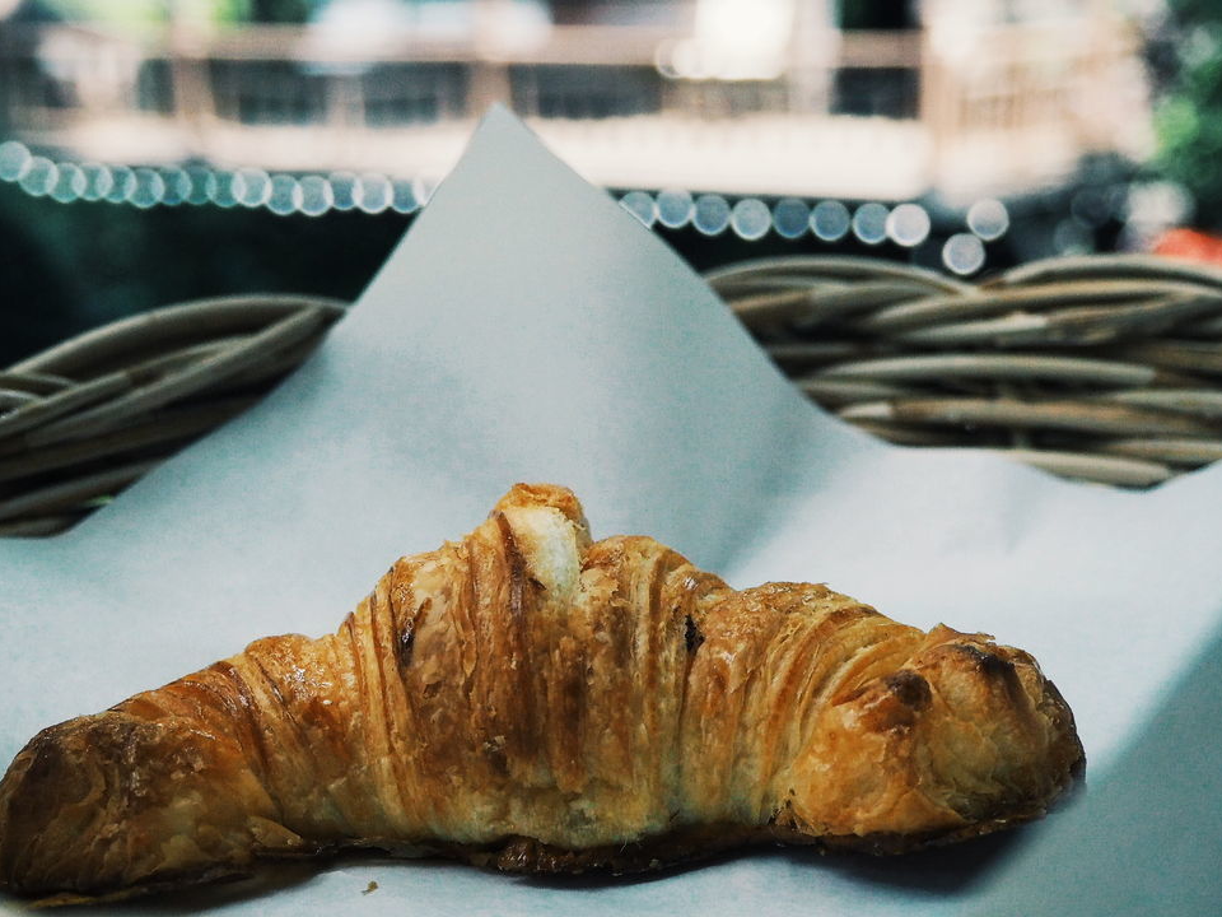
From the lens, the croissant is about 35.9 centimeters away.
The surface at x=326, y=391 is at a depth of 41.9 centimeters.
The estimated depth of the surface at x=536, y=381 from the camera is 41.4 centimeters.
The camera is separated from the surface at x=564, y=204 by 41.4 centimeters.
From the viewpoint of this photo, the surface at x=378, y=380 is 41.8 centimeters away.
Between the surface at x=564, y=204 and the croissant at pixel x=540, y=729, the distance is 10.6 centimeters.
